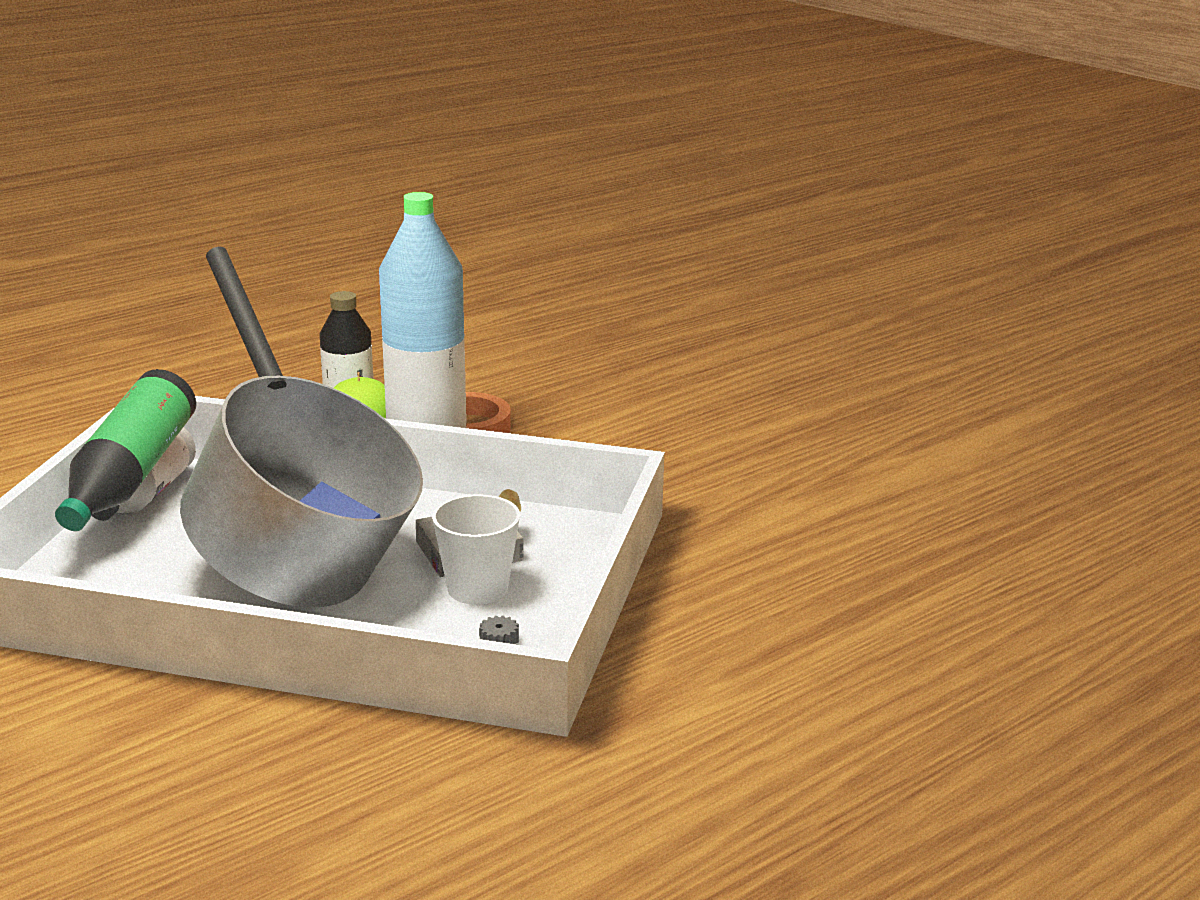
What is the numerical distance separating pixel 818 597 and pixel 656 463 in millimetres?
219

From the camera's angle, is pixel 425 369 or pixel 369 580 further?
pixel 425 369

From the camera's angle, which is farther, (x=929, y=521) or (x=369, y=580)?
(x=929, y=521)

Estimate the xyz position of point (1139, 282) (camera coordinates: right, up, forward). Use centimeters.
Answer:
(80.8, 25.1, 232.9)

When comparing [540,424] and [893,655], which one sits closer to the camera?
[893,655]

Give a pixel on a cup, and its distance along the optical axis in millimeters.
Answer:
[476,556], 1444 millimeters

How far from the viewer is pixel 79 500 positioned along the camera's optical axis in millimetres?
1477

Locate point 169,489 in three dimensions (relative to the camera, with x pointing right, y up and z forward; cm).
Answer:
(-46.4, -4.3, 167.8)

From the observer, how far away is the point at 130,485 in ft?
4.989

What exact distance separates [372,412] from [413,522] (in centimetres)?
14.7

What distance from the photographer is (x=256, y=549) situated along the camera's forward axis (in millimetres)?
1392

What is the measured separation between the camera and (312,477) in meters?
1.576

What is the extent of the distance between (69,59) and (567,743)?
9.213ft

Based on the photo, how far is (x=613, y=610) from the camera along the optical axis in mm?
1439

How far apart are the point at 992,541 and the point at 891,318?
24.92 inches

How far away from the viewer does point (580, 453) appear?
1625mm

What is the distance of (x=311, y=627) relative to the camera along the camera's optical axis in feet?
4.309

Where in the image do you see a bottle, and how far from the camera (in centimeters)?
(126, 446), 152.6 centimeters

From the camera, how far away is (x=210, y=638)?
52.94 inches
